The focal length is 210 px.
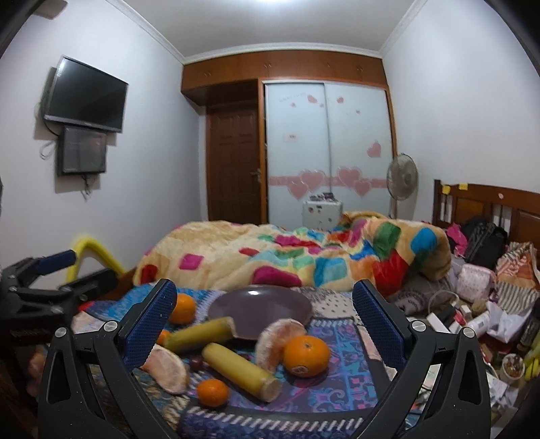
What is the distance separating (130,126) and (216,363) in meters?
1.887

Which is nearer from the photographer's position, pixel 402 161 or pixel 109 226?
pixel 109 226

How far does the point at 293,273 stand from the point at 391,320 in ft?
1.989

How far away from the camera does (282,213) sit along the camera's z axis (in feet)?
7.500

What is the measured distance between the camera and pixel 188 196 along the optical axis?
8.582 ft

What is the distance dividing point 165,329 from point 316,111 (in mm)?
2357

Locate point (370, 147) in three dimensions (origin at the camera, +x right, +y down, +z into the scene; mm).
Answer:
(1181, -849, 1993)

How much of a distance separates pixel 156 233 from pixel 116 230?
1.935 ft

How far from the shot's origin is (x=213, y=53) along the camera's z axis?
6.321ft

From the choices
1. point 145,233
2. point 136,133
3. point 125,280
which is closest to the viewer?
point 125,280

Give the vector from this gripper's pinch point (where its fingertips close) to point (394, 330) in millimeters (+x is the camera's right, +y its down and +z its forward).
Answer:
(53, 8, -64)

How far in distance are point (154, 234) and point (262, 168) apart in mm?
1320

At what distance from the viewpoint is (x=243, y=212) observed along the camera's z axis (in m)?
2.964

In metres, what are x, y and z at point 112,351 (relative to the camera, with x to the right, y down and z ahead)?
(-0.054, 0.045, 0.049)

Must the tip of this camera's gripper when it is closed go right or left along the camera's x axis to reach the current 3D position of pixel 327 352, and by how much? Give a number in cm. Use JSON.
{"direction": "right", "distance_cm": 8.0}

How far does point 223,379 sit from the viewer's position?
0.691 feet

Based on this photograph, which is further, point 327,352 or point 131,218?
point 131,218

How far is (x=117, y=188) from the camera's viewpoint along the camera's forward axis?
1327 mm

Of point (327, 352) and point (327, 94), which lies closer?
point (327, 352)

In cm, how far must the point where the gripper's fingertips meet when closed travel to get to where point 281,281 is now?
49.4

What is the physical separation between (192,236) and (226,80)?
82.59 inches

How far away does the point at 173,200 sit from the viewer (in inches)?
88.09

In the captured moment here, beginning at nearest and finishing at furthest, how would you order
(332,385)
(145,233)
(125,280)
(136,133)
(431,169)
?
(332,385)
(125,280)
(431,169)
(136,133)
(145,233)

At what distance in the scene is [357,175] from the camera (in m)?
2.076

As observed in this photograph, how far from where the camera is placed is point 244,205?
2.945m

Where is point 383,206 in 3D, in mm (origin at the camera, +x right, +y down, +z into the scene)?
(1339, -195, 2069)

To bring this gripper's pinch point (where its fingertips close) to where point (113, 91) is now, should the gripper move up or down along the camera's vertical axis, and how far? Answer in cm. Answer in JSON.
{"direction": "up", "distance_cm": 101.4}
